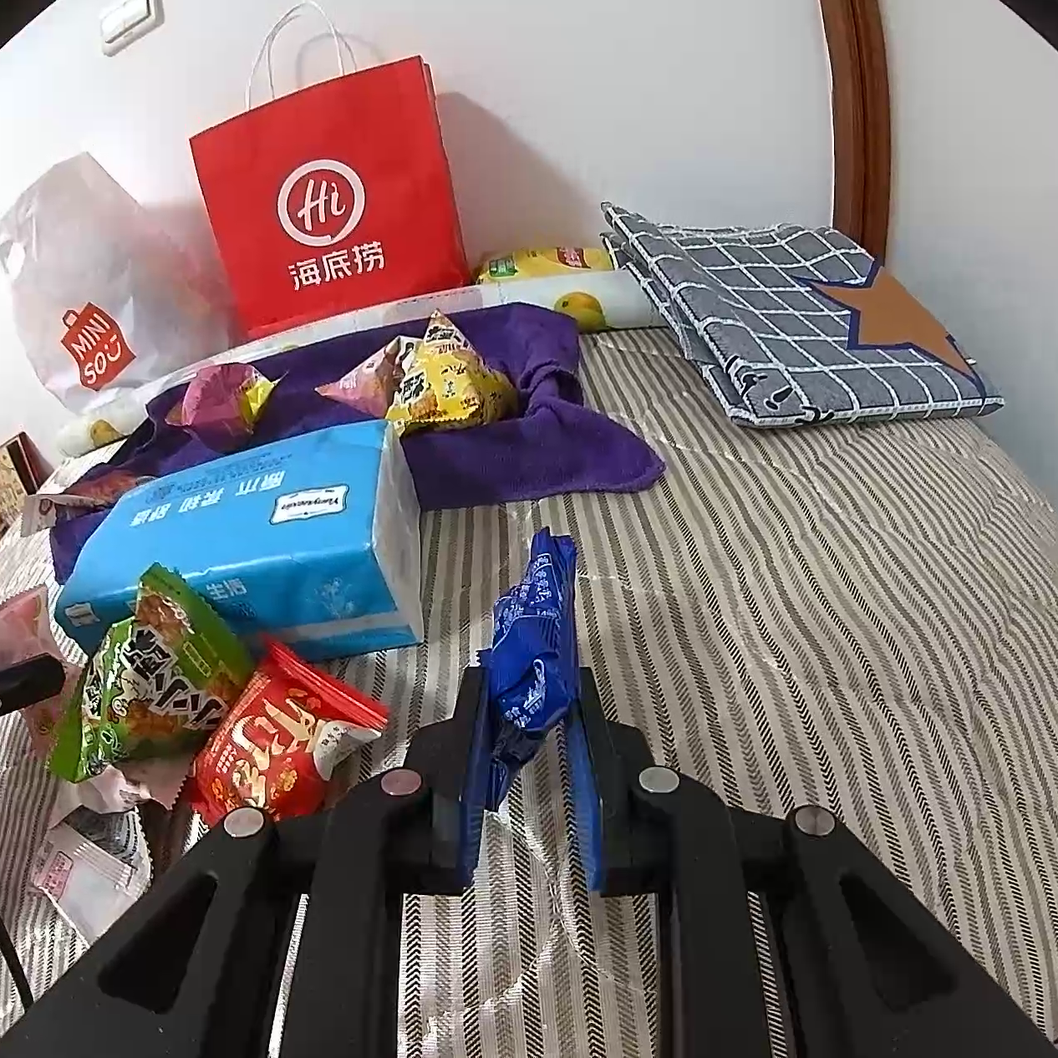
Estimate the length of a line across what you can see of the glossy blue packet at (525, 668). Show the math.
Real size ≈ 2.0 cm
Endpoints: (486, 669), (578, 667)
Size in pixels = √((578 - 486)² + (669 - 667)²) = 92 px
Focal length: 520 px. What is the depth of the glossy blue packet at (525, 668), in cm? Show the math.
Depth = focal length · real size / size in pixels = 520 · 2.0 / 92 = 11.3 cm
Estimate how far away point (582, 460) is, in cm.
23.9
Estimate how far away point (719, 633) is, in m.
0.179
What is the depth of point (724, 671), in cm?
16.4
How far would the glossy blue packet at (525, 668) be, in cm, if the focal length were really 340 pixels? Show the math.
Depth = focal length · real size / size in pixels = 340 · 2.0 / 92 = 7.4 cm
